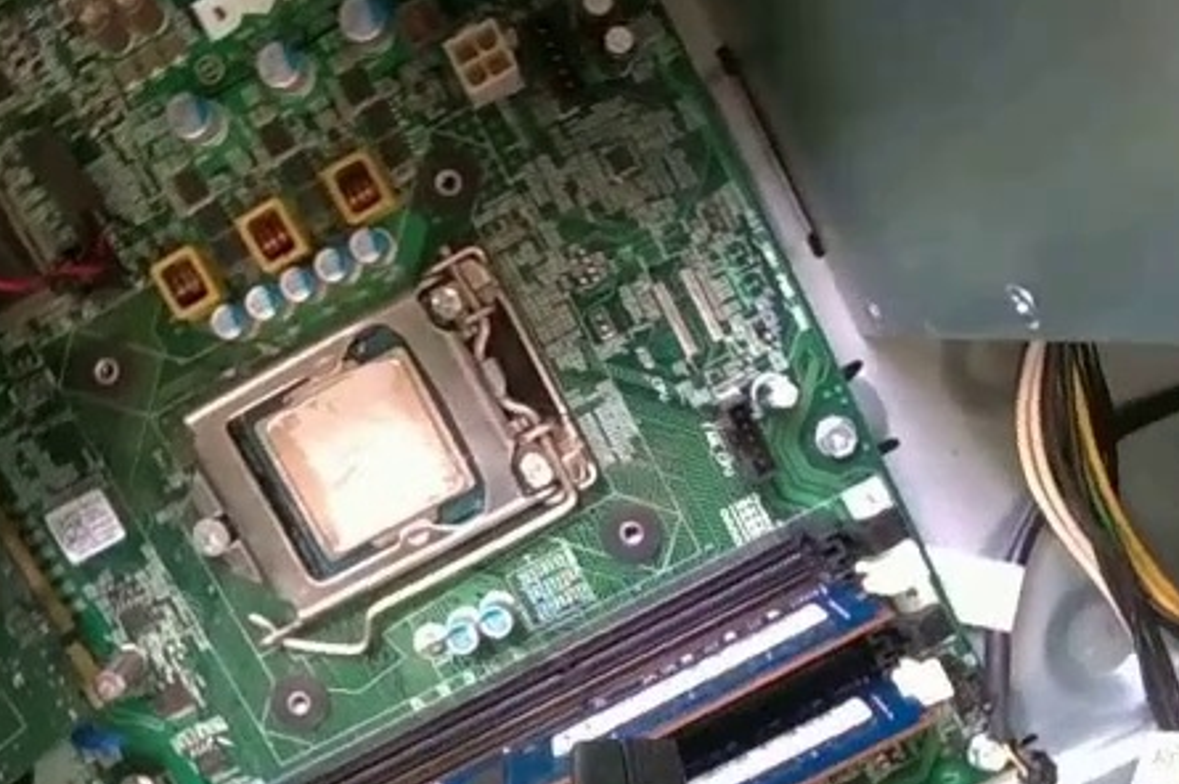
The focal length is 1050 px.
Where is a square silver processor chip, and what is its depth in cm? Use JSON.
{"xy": [364, 451], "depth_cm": 19.8}
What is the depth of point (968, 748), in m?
0.212
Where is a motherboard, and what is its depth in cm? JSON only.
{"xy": [276, 403], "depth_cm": 19.8}
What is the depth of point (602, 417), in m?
0.202
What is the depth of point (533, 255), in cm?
19.8
